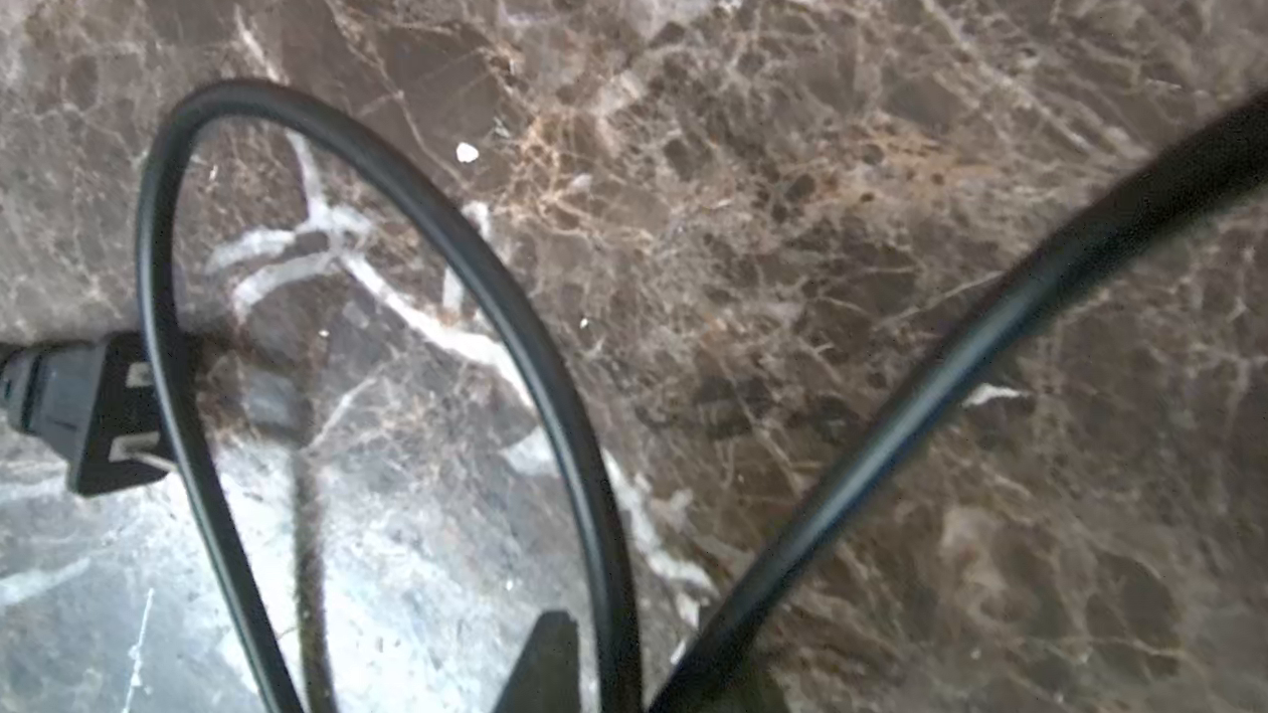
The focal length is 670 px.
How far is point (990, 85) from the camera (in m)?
0.122
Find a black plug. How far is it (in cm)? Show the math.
Location: (70, 390)
Edge pixels: (50, 342), (84, 494)
Span in pixels = sqrt((84 - 50)**2 + (494 - 342)**2) = 156 px
Physical span ~ 2.8 cm
Distance = focal length * physical span / span in pixels = 670 * 2.8 / 156 = 12.0 cm
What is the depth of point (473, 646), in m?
0.125
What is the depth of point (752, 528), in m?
0.121
